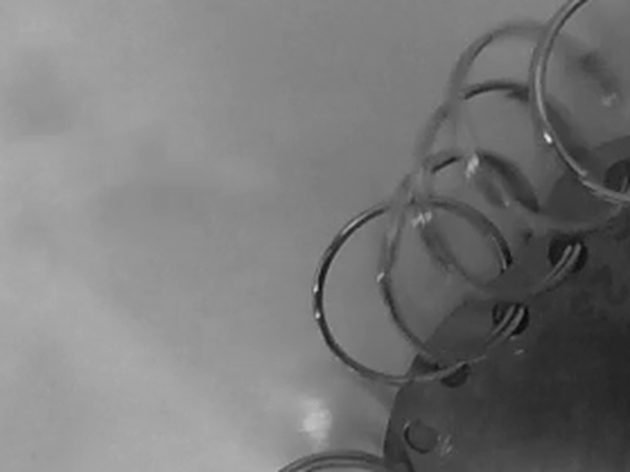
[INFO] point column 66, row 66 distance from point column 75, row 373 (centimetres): 4.6
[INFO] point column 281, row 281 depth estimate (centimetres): 11.7
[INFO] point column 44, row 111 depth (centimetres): 13.6
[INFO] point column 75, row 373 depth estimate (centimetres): 13.7
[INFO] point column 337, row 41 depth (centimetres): 11.1
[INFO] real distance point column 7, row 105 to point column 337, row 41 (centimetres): 5.8
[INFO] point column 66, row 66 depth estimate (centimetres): 13.3
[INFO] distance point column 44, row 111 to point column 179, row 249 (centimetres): 3.2
